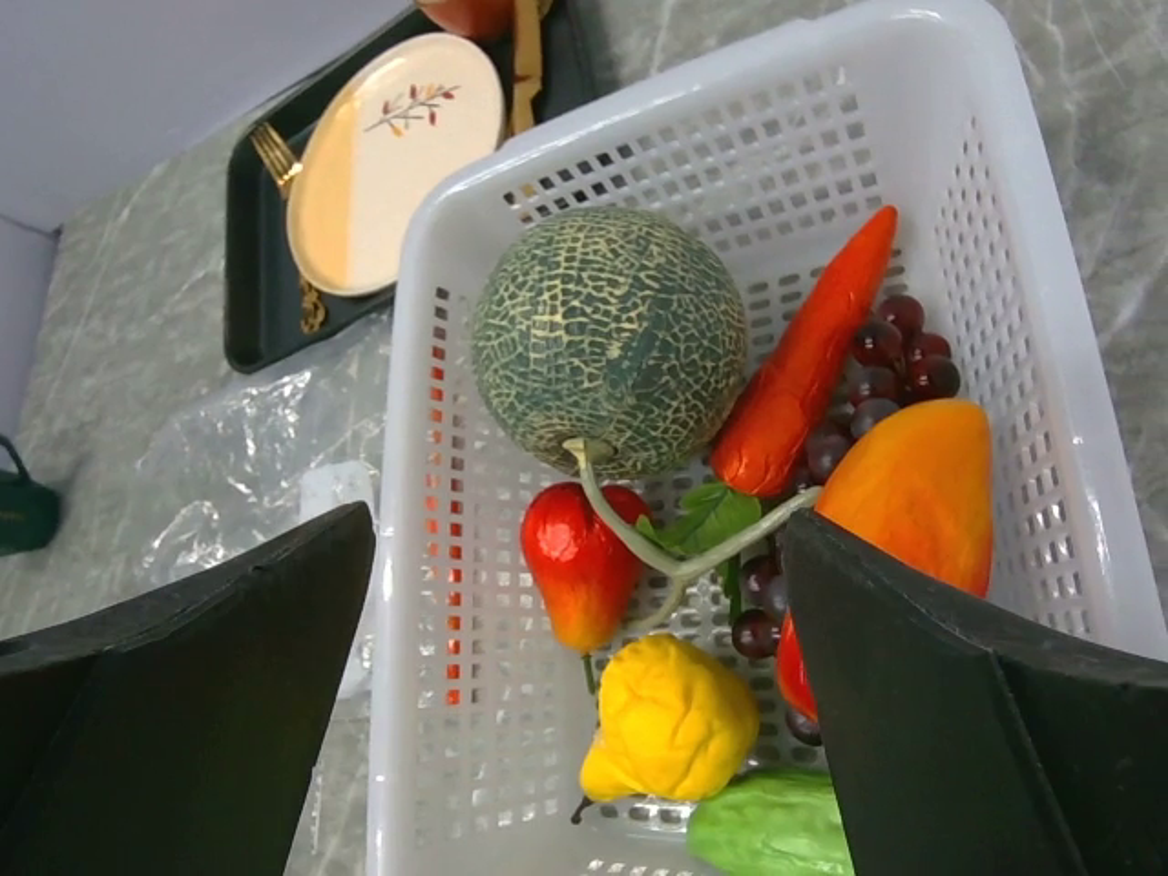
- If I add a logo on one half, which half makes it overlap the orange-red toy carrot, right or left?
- right
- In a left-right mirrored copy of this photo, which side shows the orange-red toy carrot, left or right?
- left
